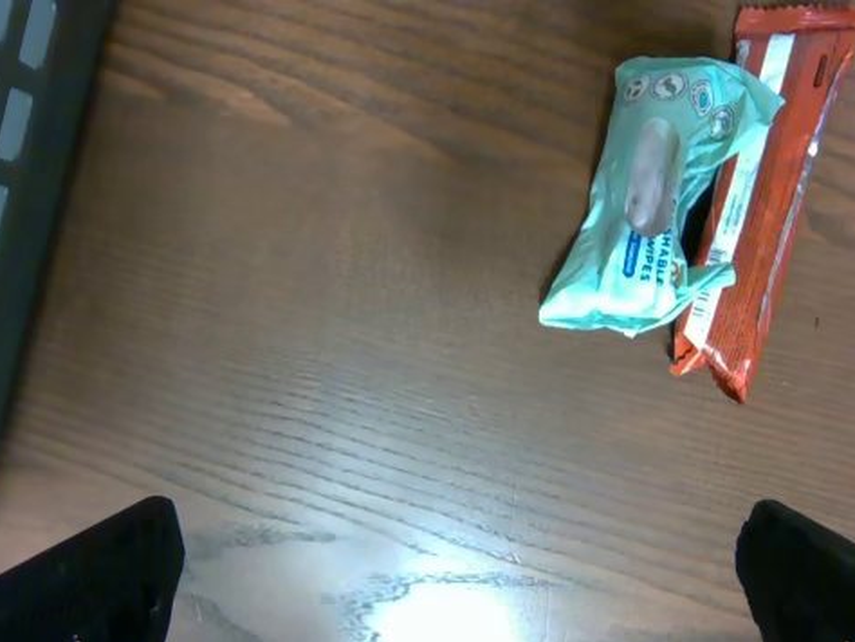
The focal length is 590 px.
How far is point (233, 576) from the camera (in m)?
0.28
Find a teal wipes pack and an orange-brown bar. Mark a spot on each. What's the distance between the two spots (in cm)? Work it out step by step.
Teal wipes pack: pixel (650, 201), depth ≈ 22.2 cm
Orange-brown bar: pixel (767, 181), depth ≈ 23.4 cm
Gap across the image ≈ 5.2 cm
Depth gap = 23.4 − 22.2 = 1.2 cm
Straight-line distance = √(gap across the image² + depth gap²) = √(5.2² + 1.2²) = 5.3 cm
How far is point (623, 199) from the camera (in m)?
0.23
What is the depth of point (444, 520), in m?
0.27
